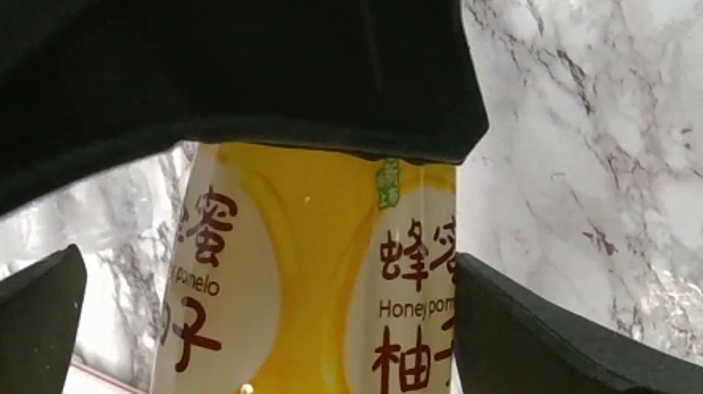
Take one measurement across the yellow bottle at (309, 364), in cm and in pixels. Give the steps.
Actual size ≈ 6.0 cm
Opposite edges: (158, 349), (448, 378)
Apparent size = sqrt((448 - 158)^2 + (378 - 349)^2) = 291 px
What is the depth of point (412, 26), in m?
0.108
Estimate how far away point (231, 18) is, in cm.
8.0
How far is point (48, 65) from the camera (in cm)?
6.3
